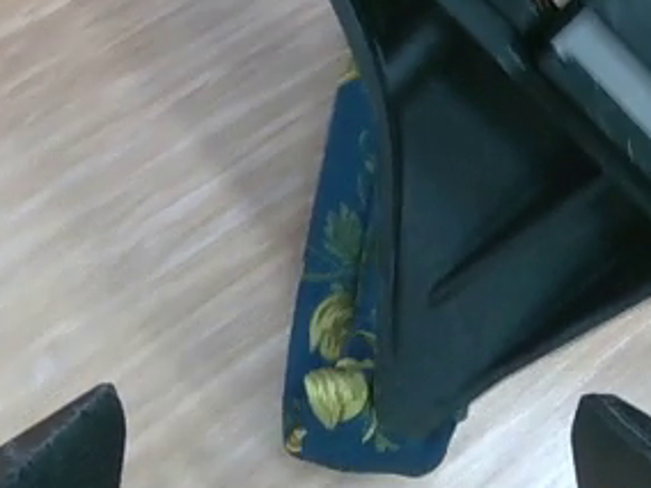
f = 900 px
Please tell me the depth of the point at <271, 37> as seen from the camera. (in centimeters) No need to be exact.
31 cm

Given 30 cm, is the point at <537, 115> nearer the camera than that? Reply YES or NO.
YES

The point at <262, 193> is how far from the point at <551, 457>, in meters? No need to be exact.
0.12 m

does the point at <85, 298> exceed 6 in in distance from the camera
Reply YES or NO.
YES

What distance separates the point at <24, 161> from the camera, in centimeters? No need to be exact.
29 cm

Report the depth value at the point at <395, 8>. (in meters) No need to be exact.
0.16 m

